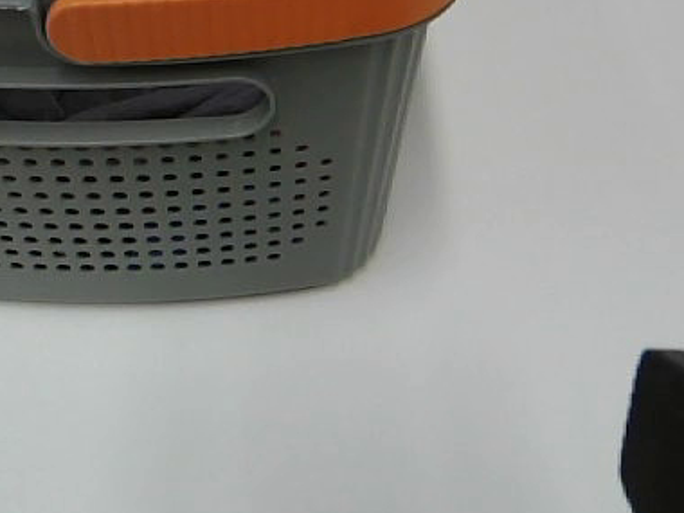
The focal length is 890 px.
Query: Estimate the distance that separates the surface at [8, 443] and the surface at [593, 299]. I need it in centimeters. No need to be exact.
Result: Straight line: 27 cm.
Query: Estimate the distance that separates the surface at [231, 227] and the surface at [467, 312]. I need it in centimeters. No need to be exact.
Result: Straight line: 13 cm.
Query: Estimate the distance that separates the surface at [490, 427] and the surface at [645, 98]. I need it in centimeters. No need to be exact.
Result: Straight line: 24 cm.
